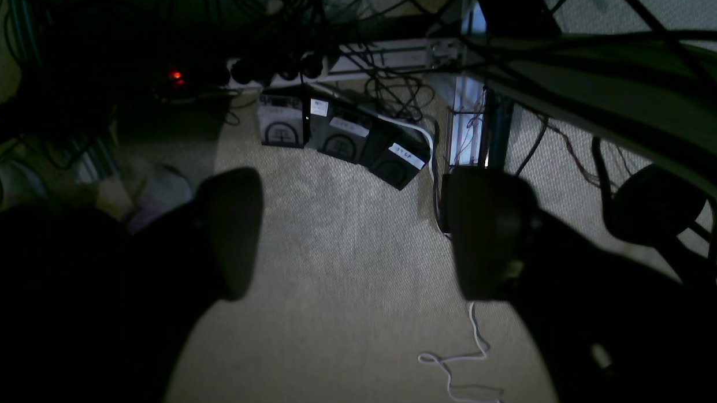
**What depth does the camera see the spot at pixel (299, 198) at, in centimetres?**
82.4 cm

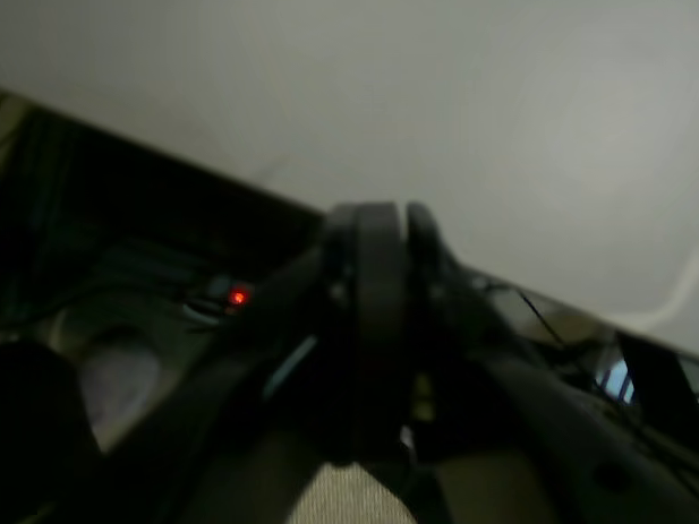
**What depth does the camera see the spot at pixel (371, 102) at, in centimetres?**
14.7 cm

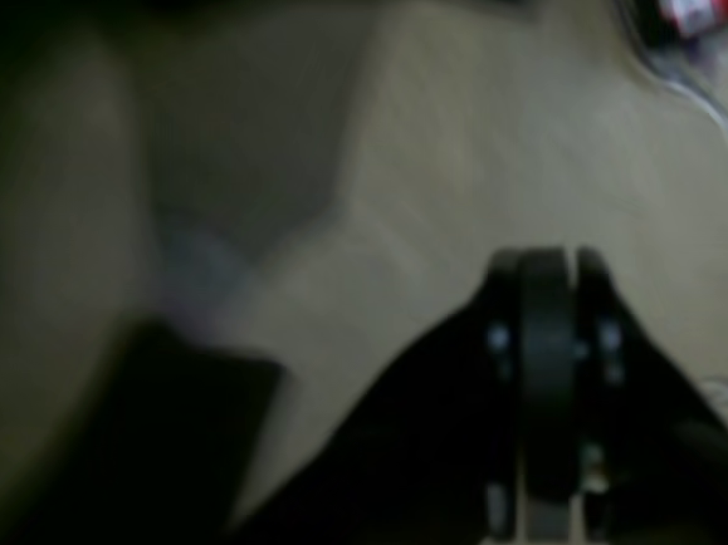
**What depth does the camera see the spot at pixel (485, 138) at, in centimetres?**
22.1 cm

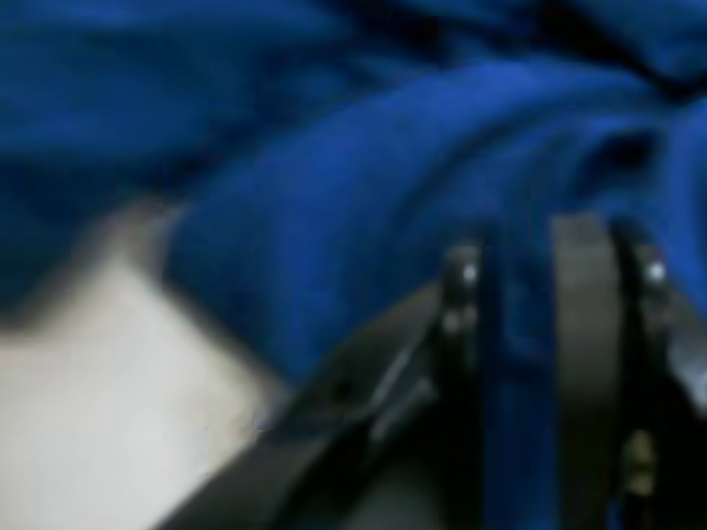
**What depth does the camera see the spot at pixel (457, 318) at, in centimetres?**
9.8 cm

